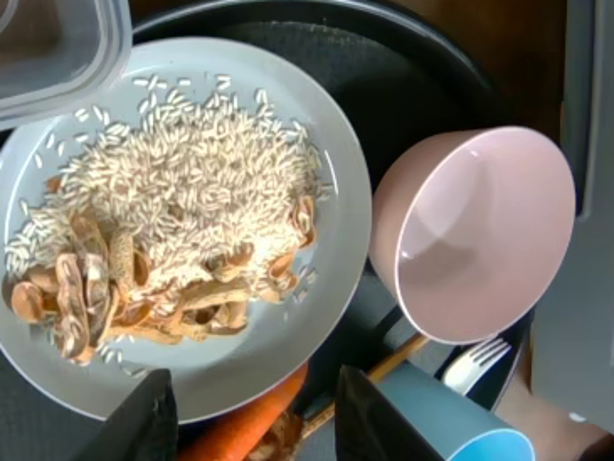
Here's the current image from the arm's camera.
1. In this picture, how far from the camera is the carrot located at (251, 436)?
30 cm
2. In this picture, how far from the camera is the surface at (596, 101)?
32 cm
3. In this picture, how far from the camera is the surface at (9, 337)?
23 cm
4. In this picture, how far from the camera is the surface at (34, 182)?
22 cm
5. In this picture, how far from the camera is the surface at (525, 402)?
45 cm
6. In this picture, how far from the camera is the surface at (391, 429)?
7 cm
